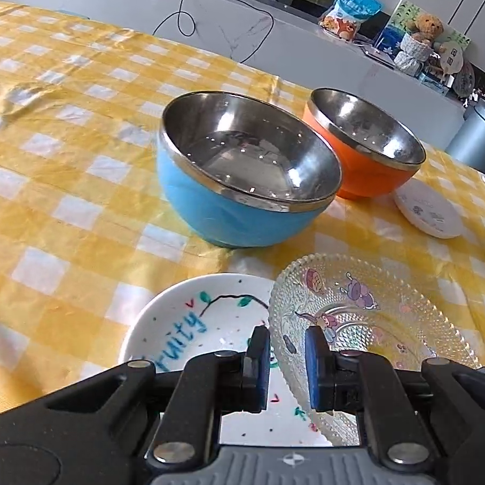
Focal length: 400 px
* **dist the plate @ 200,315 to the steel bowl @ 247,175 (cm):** 10.6
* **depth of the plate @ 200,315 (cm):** 21.0
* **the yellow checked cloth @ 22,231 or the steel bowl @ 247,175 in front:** yellow checked cloth
